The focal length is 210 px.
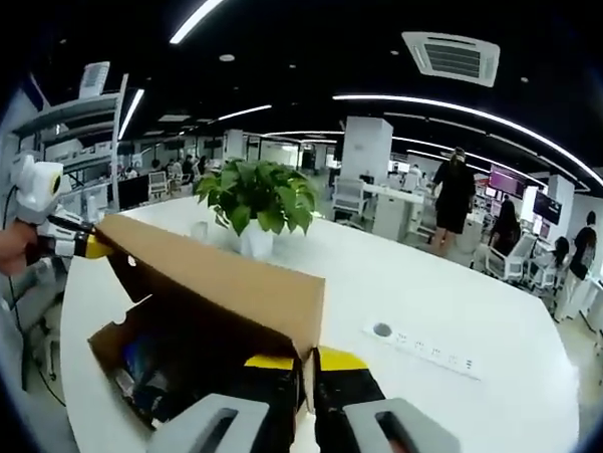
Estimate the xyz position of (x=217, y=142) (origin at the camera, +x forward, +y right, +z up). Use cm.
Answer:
(571.7, -252.8, 259.5)

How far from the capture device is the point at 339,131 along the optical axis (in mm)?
5419

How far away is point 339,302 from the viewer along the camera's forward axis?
465 mm

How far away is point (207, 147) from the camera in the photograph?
559.1 centimetres

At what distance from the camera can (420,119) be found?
163.69 inches

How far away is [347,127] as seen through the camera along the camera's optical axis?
5.223 m

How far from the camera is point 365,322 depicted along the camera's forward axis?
402mm

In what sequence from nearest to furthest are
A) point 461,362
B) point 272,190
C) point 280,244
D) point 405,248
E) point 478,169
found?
point 461,362 < point 272,190 < point 280,244 < point 405,248 < point 478,169

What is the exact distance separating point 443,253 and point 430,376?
101.97 inches

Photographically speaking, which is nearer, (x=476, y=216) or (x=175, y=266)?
(x=175, y=266)

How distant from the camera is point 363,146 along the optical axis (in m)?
5.127

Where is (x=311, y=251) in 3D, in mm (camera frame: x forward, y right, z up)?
(734, 35, -87)

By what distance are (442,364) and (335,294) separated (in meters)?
0.305

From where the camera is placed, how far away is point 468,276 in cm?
62.4

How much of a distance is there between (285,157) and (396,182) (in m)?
3.033

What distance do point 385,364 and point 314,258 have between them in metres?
0.423

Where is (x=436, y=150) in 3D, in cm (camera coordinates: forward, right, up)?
(485.6, 378.0, 226.4)

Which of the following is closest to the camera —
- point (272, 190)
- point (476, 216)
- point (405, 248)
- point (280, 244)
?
point (272, 190)

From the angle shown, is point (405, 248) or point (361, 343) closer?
point (361, 343)

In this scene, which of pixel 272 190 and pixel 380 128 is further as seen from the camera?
pixel 380 128

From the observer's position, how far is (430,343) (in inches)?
13.10

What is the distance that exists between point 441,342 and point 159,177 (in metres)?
5.453

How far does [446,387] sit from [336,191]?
3.179 metres
